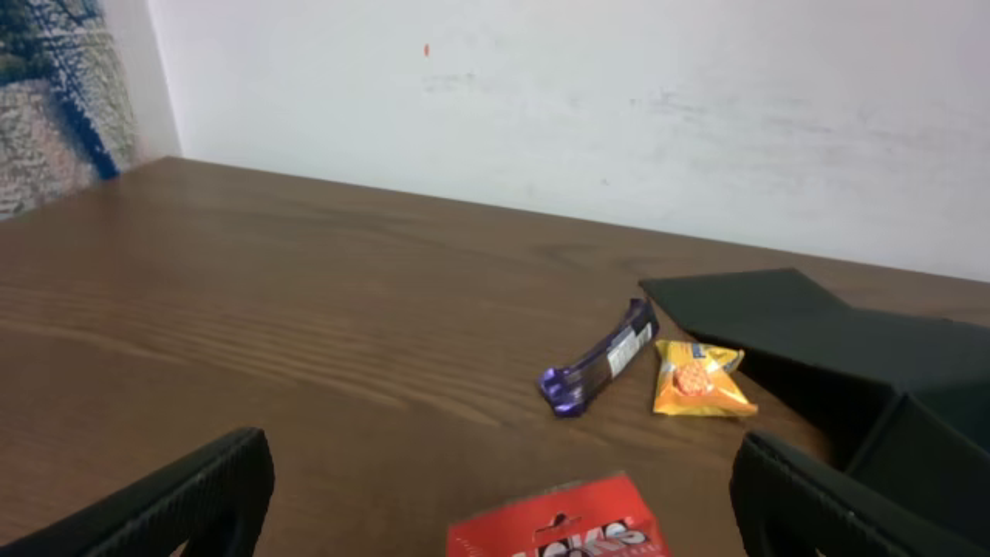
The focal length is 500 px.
In the left-right direction, how far is the purple bar at [600, 359] from the fingers?
It's 0.069 m right.
How far is the purple bar at [600, 359] beyond where the jaws currently end, along the gripper axis?
Approx. 0.214 m.
